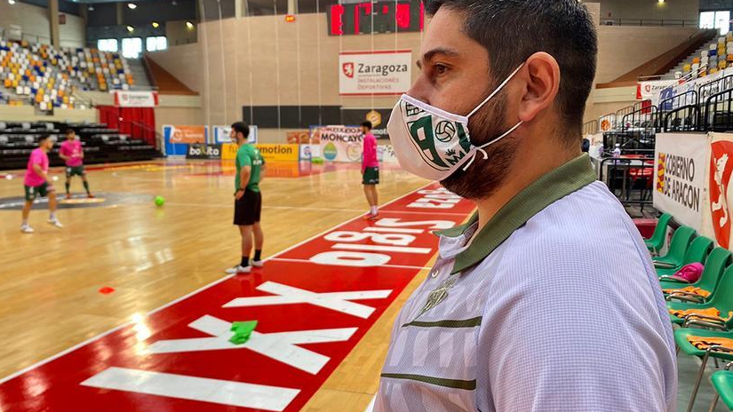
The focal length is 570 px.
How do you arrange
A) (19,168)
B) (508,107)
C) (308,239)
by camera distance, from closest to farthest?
1. (508,107)
2. (308,239)
3. (19,168)

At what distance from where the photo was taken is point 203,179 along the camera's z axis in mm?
19107

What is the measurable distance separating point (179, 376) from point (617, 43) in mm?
32895

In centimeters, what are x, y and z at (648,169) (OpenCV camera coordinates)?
(541, -71, 1097)

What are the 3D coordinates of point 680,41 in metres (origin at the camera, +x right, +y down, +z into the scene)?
(17.48, -9.18, 31.75)

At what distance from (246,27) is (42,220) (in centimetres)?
2213

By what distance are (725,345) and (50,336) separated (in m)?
5.07

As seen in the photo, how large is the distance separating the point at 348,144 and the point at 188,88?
14.8 metres

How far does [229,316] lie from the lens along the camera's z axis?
5.44 metres

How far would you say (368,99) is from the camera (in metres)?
28.8

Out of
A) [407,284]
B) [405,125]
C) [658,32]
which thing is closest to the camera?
[405,125]

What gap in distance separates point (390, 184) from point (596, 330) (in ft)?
55.2

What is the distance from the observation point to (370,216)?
1114 centimetres

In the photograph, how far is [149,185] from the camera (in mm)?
17500

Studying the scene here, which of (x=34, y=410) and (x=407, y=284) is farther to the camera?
(x=407, y=284)

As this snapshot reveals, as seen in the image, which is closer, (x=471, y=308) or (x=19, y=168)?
(x=471, y=308)

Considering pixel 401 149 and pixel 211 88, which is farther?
pixel 211 88

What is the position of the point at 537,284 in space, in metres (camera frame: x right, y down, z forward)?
(0.21, 0.10, 0.71)

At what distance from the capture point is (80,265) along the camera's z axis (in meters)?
7.44

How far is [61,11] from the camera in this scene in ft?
132

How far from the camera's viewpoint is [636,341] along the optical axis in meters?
0.67

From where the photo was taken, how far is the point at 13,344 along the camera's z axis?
4747mm

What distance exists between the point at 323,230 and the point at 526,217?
29.8 ft
